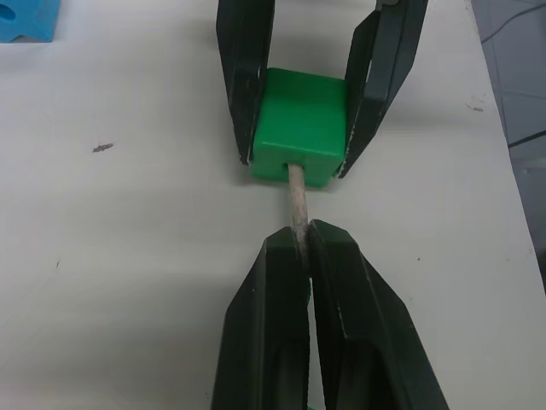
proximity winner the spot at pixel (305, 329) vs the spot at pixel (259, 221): the spot at pixel (305, 329)
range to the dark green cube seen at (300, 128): 4.1 inches
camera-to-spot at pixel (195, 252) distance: 4.5 inches
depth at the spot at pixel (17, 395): 3.7 inches
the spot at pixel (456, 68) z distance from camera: 6.2 inches
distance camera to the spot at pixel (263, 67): 3.9 inches
